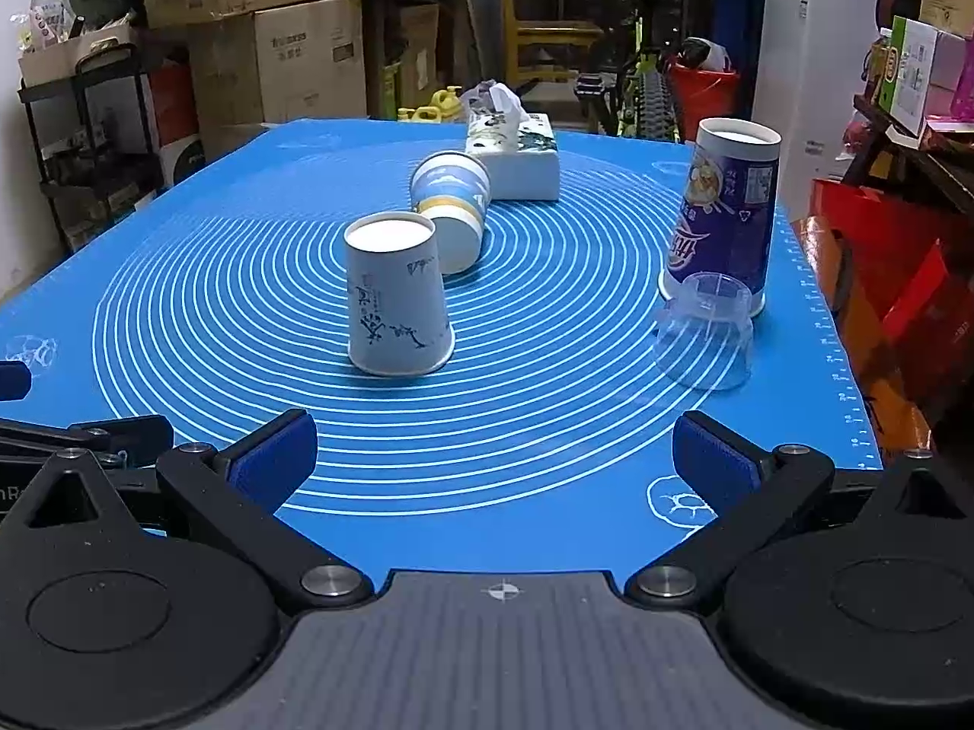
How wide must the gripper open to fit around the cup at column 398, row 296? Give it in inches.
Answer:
~2.1 inches
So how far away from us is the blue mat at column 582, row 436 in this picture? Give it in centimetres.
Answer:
~28.0 centimetres
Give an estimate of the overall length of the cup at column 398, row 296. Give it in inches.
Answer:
~3.8 inches
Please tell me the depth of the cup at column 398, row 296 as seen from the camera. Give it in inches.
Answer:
~11.8 inches
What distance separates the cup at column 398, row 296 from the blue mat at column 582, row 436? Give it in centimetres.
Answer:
~12.1 centimetres
